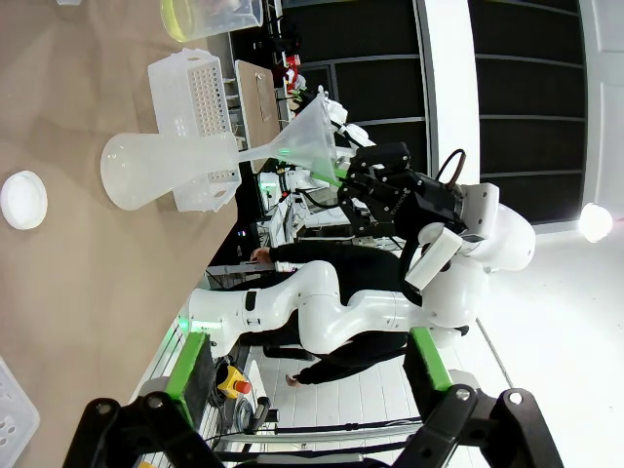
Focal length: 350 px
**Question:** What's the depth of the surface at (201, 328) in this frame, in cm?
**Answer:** About 84.3cm from the camera.

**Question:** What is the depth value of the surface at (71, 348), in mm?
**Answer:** Somewhere near 292mm.

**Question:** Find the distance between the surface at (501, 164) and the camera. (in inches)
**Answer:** Its depth is about 163.0in.

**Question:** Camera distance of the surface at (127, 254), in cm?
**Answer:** Roughly 42.5cm from the viewpoint.

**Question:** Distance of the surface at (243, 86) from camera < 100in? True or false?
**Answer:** true

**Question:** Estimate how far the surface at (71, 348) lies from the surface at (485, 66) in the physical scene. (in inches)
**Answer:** ~183.5in

